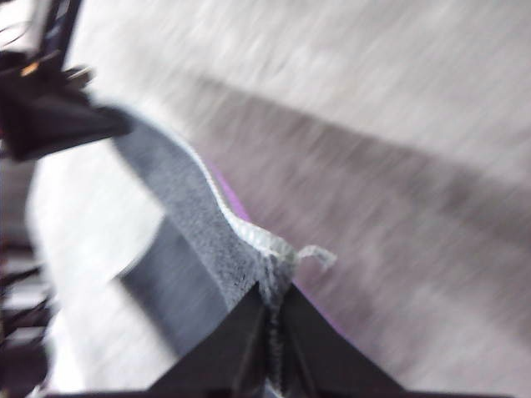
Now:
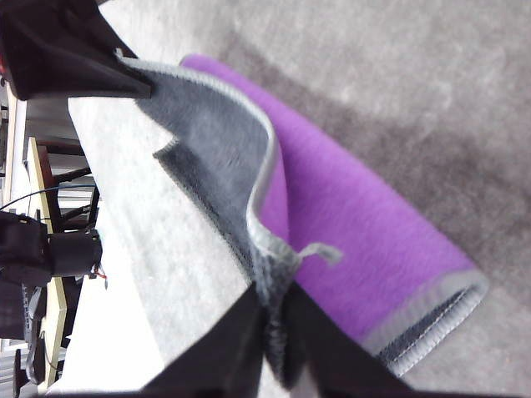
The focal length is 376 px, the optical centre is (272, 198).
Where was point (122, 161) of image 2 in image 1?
[82, 272]
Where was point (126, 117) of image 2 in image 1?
[90, 230]
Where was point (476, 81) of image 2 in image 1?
[359, 250]
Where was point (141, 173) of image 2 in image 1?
[100, 286]
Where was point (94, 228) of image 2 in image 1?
[49, 336]
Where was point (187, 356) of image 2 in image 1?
on the gripper
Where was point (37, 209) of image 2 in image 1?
out of view
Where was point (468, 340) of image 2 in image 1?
out of view
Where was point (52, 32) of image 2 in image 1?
moved
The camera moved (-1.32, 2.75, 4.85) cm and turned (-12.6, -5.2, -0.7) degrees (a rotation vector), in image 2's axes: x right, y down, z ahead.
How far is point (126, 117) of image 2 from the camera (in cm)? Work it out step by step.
Same point in image 1: (90, 230)
Lens distortion: small
Corrected for the turn = (90, 230) rotated by (12.6, 5.2, 0.7) degrees = (130, 145)
Shift in y = 145 − 117 = 28 px
Pixels from centre = 145 − 198 = -53 px
Depth = (focal length × move down − pixels from centre × move ahead) ÷ shift = (376 × 2.75 − (-53) × 4.85) ÷ 28 = (1034 − (-257.05)) ÷ 28 = 1291.05 ÷ 28 = 46.1 cm
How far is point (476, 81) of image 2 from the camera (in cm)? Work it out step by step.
Same point in image 1: (359, 250)
Lens distortion: small
Corrected for the turn = (359, 250) rotated by (12.6, 5.2, 0.7) degrees = (395, 168)
Shift in y = 168 − 81 = 87 px
Pixels from centre = 168 − 198 = -30 px
Depth = (focal length × move down − pixels from centre × move ahead) ÷ shift = (376 × 2.75 − (-30) × 4.85) ÷ 87 = (1034 − (-145.5)) ÷ 87 = 1179.5 ÷ 87 = 13.6 cm
